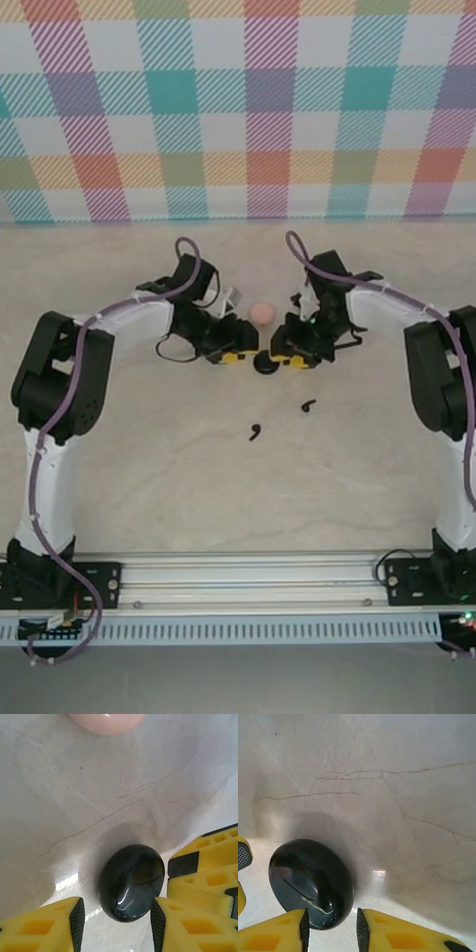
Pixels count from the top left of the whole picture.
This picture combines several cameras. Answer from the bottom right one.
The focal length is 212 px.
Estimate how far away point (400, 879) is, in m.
0.091
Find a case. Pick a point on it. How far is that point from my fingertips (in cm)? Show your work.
Where the fingertips would meet: at (332, 919), depth ≈ 9.3 cm
Case: at (310, 880), depth ≈ 9.3 cm
Forward = object depth - fingertip depth = 9.3 - 9.3 = 0.0 cm
Right of the fingertips ≈ -1.0 cm
Down from the fingertips ≈ -1.8 cm
Distance = √(forward² + right² + down²) = √(0.0² + (-1.0)² + (-1.8)²) = 2.1 cm
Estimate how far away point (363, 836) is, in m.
0.093
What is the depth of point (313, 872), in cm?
9.2
